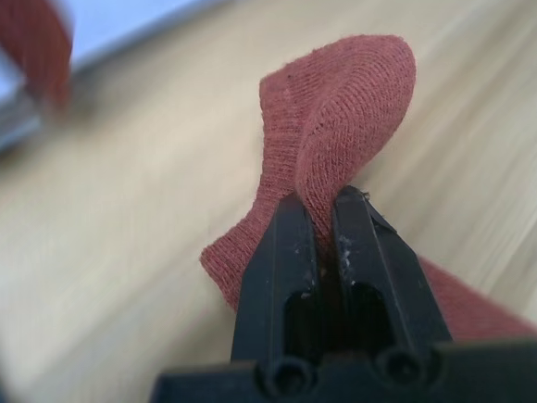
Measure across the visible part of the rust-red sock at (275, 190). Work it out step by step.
True size ≈ 9.1 cm
Edge pixels: (217, 286), (371, 35)
Apparent size = sqrt((371 - 217)^2 + (286 - 35)^2) = 294 px
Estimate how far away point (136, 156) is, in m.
0.177
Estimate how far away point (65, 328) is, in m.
0.136
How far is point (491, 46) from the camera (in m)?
0.245
